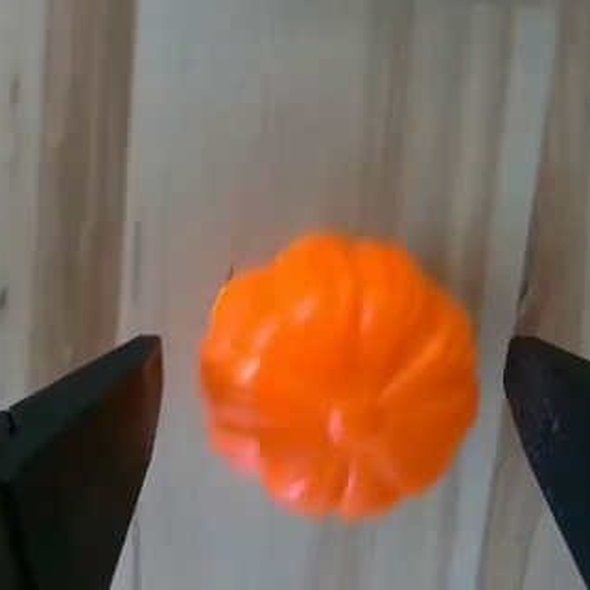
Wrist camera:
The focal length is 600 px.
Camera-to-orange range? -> 100 mm
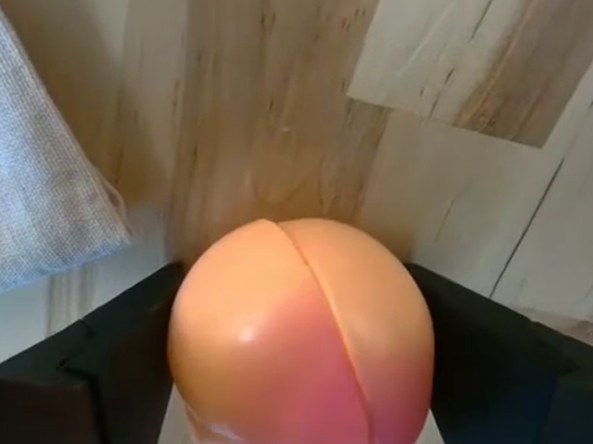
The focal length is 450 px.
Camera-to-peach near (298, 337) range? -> 73 mm
